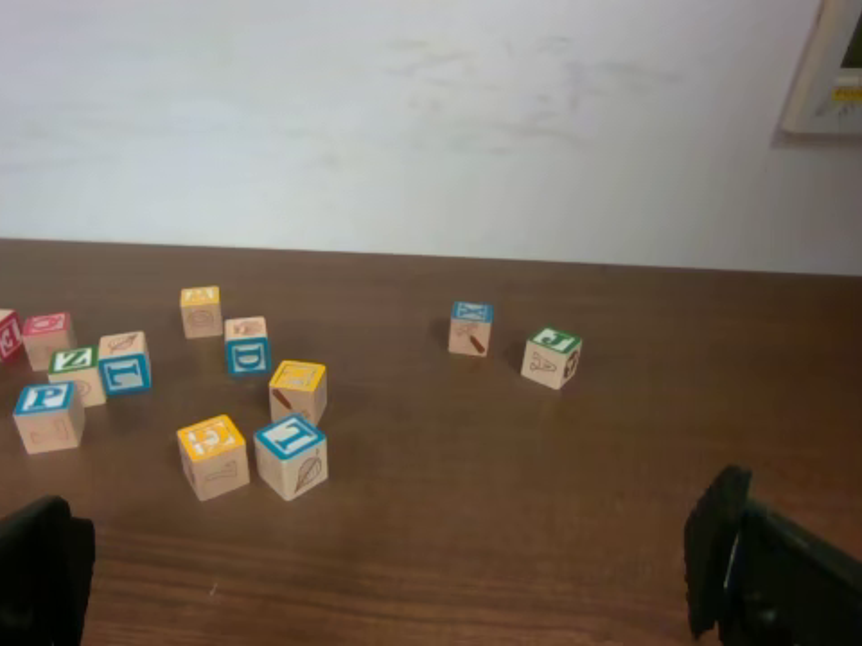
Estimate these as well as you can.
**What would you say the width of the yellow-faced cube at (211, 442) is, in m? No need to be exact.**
~0.03 metres

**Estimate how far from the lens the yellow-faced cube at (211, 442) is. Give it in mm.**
~324 millimetres

